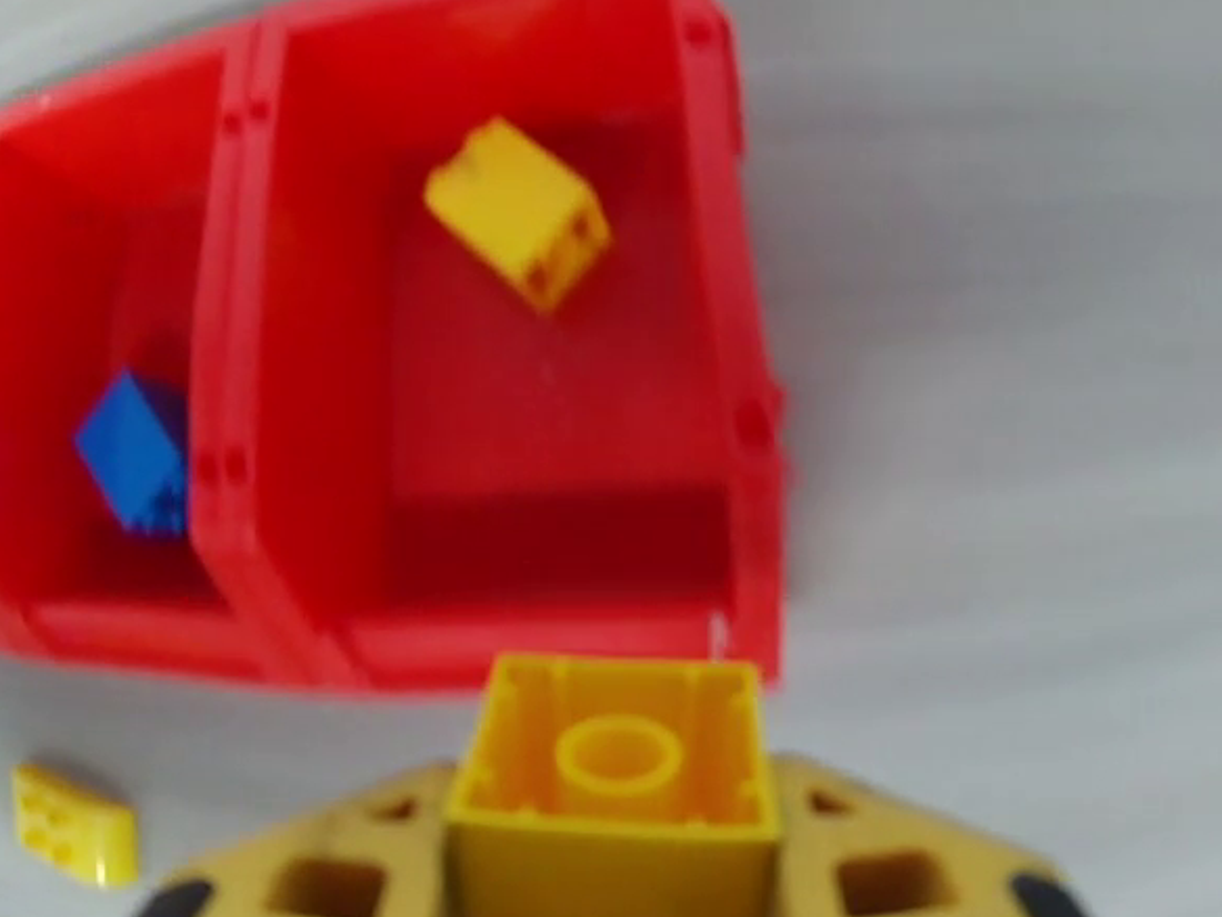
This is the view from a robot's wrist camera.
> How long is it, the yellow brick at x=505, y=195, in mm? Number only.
49
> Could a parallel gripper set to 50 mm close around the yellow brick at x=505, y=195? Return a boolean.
true
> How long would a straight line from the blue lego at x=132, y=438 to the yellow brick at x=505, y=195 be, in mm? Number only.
136
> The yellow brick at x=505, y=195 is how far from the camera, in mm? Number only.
232
